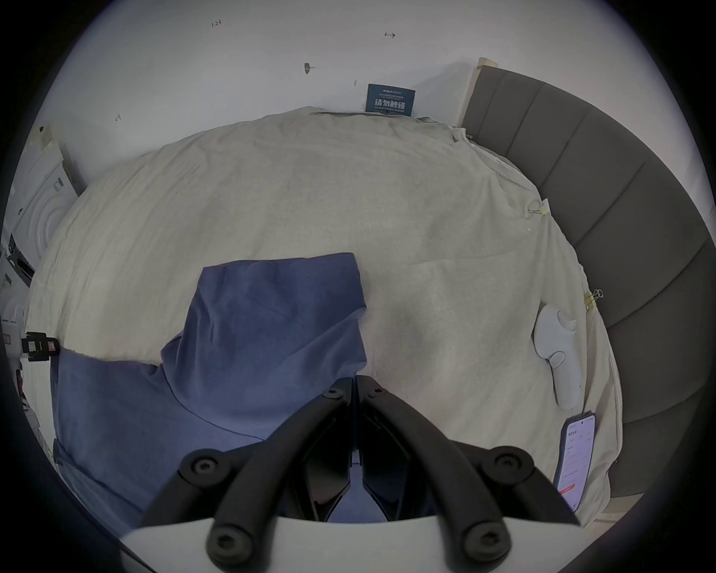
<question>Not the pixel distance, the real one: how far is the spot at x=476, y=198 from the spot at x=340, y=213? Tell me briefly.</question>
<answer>Straight line: 22.8 cm.</answer>
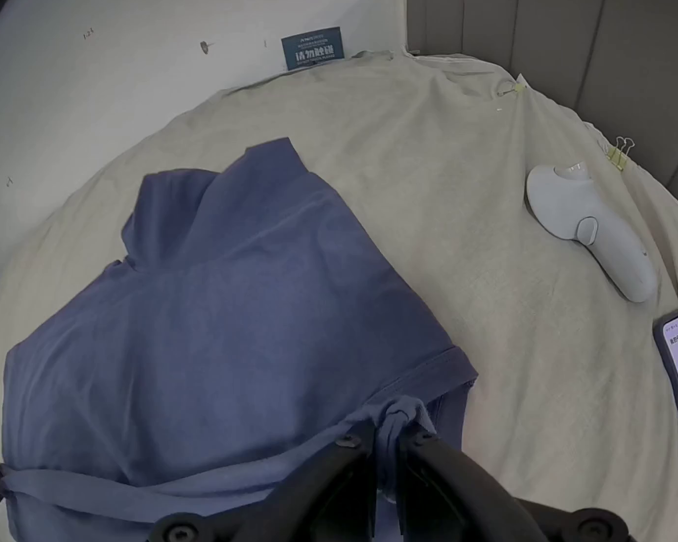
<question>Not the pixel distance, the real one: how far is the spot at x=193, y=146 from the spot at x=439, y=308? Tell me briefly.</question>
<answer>Straight line: 46.2 cm.</answer>
